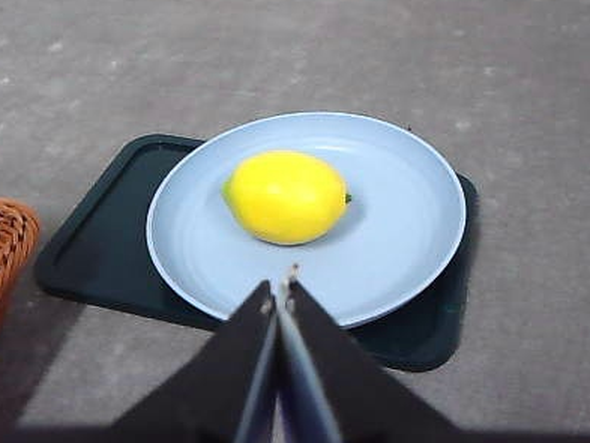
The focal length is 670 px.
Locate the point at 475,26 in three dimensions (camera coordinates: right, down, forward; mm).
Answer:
(172, -187, 640)

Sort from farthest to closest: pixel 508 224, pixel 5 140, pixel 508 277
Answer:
1. pixel 5 140
2. pixel 508 224
3. pixel 508 277

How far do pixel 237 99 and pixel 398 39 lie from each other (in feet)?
0.56

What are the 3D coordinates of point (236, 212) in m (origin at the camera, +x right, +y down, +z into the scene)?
(-0.036, -0.006, 0.415)

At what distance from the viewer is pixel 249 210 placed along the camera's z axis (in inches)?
15.95

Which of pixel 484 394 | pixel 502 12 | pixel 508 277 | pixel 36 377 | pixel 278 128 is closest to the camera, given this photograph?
pixel 484 394

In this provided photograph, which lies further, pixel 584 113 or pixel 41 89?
pixel 41 89

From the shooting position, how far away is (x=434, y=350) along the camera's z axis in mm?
371

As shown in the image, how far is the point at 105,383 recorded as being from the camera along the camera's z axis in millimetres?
380

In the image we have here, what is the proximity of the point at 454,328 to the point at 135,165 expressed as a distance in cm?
26.6

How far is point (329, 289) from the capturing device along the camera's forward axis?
40.4 centimetres

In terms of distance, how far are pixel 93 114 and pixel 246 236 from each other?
8.85 inches

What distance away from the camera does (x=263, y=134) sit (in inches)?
19.42

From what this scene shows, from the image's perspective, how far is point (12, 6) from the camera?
2.475 feet

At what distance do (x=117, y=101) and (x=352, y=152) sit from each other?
0.23 meters

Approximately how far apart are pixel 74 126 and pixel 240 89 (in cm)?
14.6

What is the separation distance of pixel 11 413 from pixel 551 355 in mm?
290

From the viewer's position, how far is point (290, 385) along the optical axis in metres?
0.11

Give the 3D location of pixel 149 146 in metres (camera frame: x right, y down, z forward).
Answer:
(-0.114, -0.059, 0.526)

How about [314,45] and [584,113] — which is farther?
[314,45]

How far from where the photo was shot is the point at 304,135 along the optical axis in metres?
0.49

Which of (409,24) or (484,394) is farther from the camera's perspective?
(409,24)

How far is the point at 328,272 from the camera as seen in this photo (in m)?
0.41
